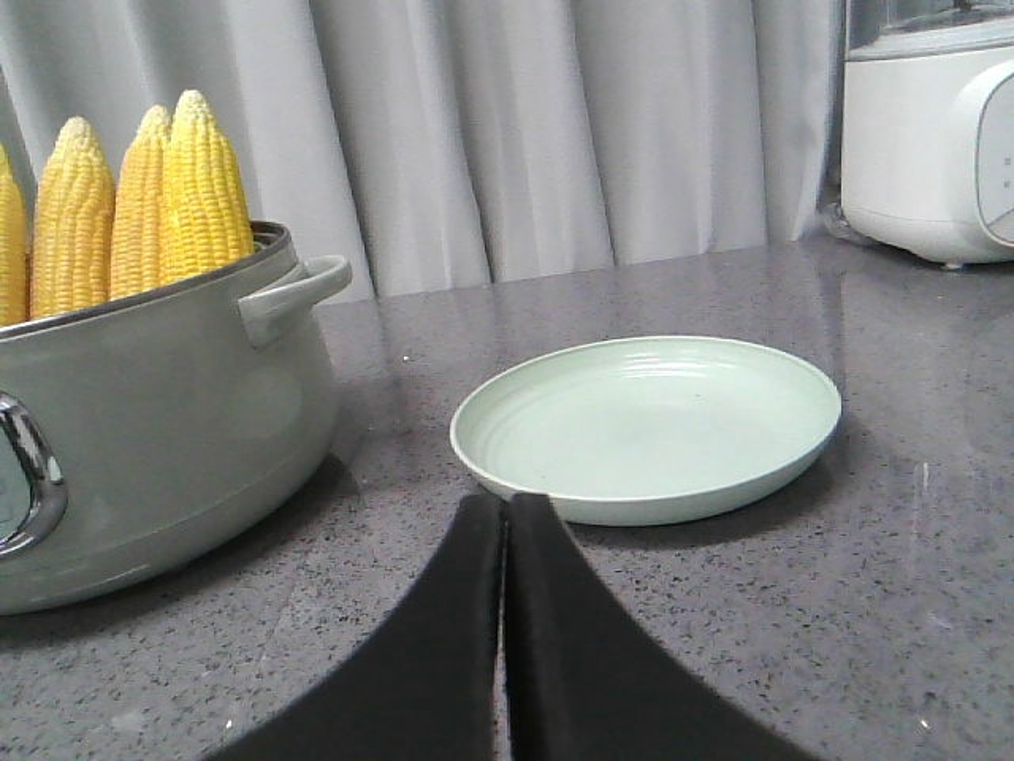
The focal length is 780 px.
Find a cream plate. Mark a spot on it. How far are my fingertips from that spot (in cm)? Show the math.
Where the fingertips would meet: pixel (508, 550), depth ≈ 12.0 cm
Cream plate: pixel (656, 428), depth ≈ 43.1 cm
Ahead = object depth - fingertip depth = 43.1 - 12.0 = 31.1 cm
Right of the fingertips ≈ 8.2 cm
Down from the fingertips ≈ 1.0 cm
Total distance = sqrt(ahead^2 + right^2 + down^2) = sqrt(31.1^2 + 8.2^2 + 1.0^2) = 32.2 cm
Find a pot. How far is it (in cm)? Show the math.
Pixel: (167, 413)
Edge pixels: (116, 300), (218, 543)
Size in the image = sqrt((218 - 116)^2 + (543 - 300)^2) = 264 px
True size ≈ 11.9 cm
Depth = focal length * true size / size in the image = 780 * 11.9 / 264 = 35.2 cm
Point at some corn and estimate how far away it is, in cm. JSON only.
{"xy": [209, 237], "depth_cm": 42.6}
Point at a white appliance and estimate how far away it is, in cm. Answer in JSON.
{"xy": [927, 119], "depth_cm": 58.7}
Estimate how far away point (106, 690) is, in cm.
30.5
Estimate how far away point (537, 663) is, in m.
0.074
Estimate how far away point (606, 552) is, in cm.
33.9
